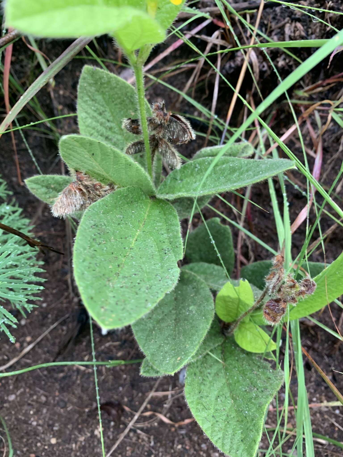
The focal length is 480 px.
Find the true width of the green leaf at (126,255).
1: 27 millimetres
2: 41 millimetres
2
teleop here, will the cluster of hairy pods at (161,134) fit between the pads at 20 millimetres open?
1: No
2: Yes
1
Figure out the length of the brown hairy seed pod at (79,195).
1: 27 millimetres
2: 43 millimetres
1
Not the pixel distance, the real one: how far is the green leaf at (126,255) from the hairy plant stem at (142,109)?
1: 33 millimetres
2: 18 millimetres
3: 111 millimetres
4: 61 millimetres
4
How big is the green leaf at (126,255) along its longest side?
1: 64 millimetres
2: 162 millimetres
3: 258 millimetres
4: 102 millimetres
1
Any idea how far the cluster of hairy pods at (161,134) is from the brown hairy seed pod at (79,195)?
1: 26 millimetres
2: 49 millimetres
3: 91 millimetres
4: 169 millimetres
2
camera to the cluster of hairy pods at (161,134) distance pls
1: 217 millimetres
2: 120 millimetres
1
